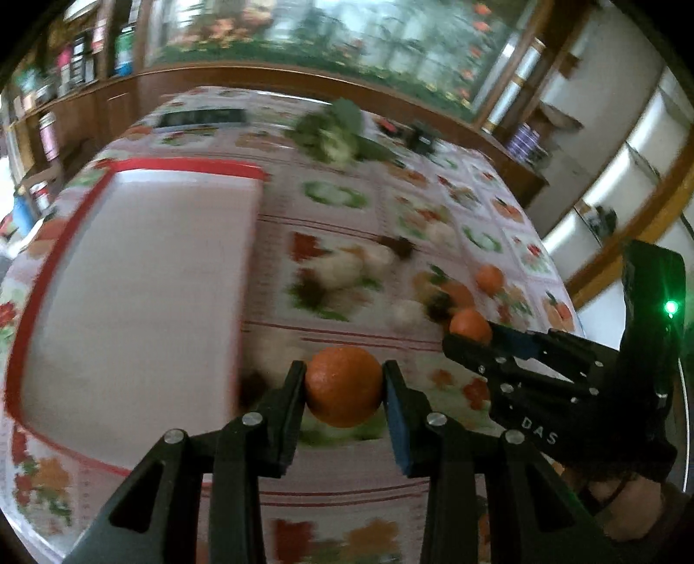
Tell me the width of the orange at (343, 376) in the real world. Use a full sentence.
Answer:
The physical width of the orange at (343, 376) comes out to 3.1 cm.
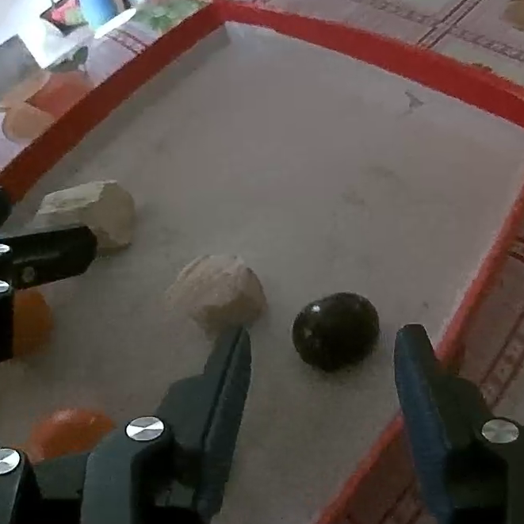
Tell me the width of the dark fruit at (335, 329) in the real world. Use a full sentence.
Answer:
The physical width of the dark fruit at (335, 329) comes out to 2.7 cm.
